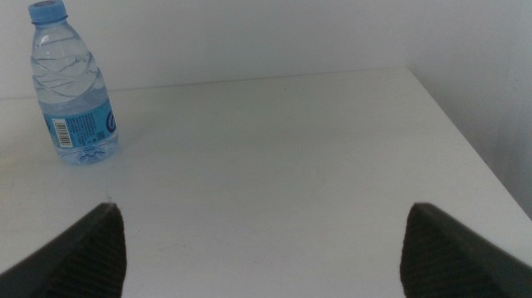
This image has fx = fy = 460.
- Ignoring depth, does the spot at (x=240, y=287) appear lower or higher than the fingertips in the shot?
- Lower.
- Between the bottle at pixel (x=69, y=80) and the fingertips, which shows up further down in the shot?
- The fingertips.
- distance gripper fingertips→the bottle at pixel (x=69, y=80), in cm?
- Roughly 36.9 cm.
